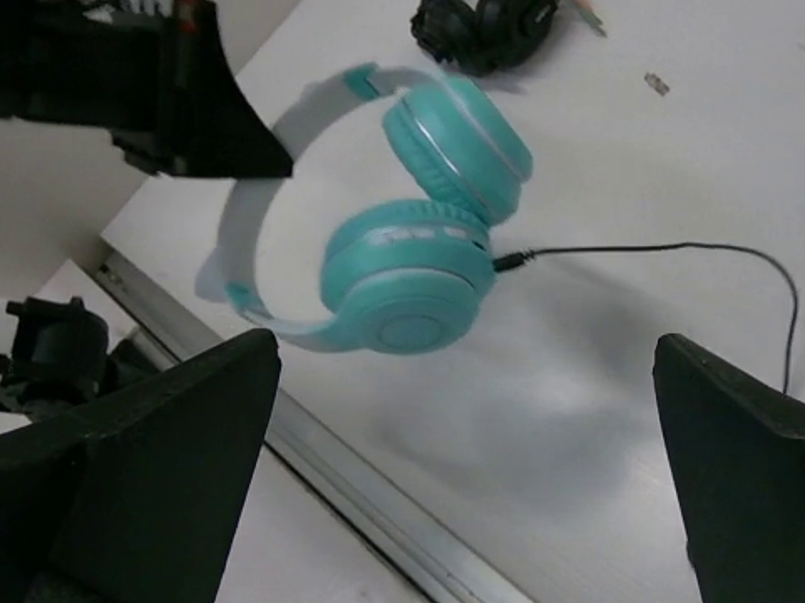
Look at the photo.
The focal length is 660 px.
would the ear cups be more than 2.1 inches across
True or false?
True.
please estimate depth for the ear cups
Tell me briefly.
About 11.8 inches from the camera.
